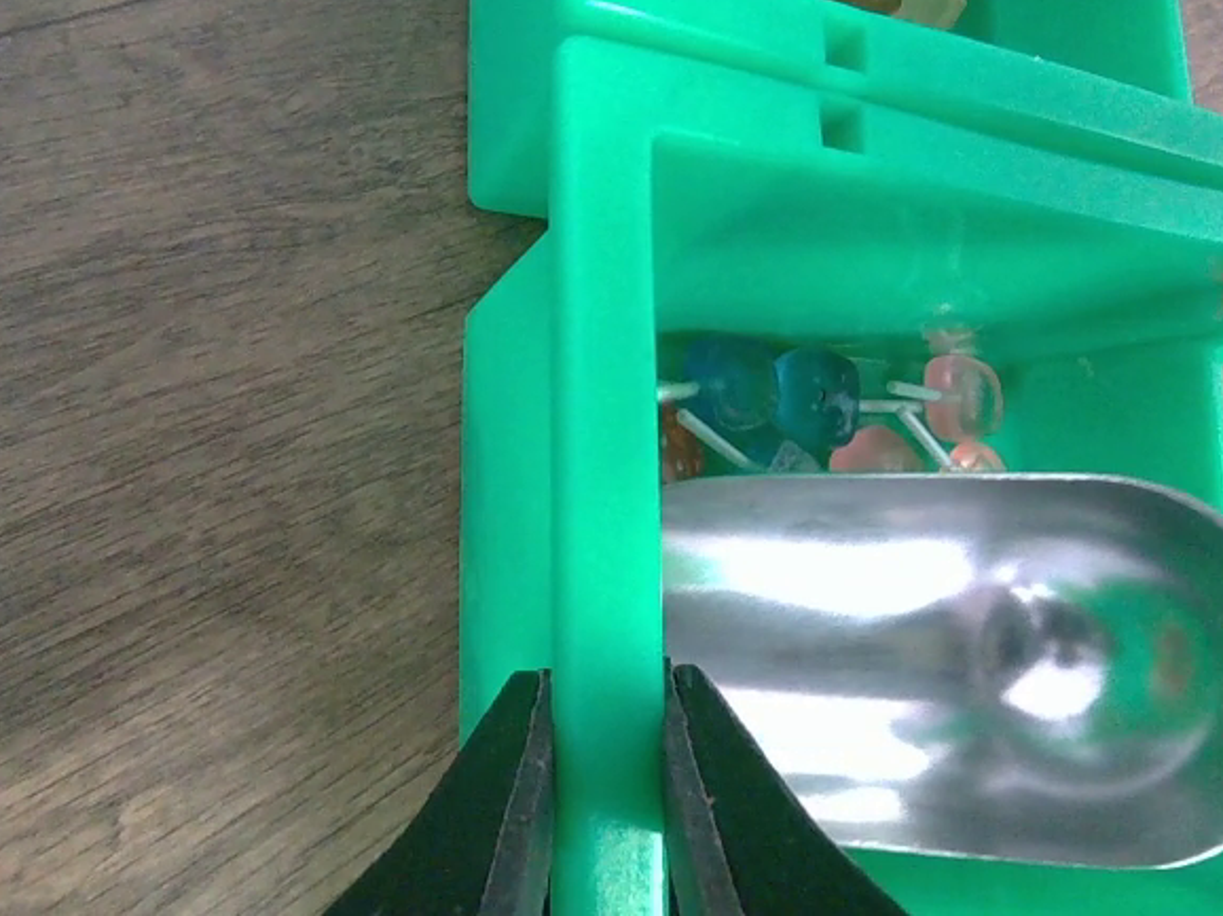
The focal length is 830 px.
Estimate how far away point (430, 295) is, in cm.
15.6
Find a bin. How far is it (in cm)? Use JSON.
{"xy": [737, 202], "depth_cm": 11.6}
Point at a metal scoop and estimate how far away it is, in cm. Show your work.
Pixel: (1001, 667)
Edge pixels: (966, 477), (966, 855)
Apparent size = 855 − 477 = 378 px
Real size ≈ 6.0 cm
Distance from the camera = focal length × real size ÷ apparent size = 830 × 6.0 ÷ 378 = 13.2 cm
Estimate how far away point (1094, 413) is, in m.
0.20
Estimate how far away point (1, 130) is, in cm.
13.1
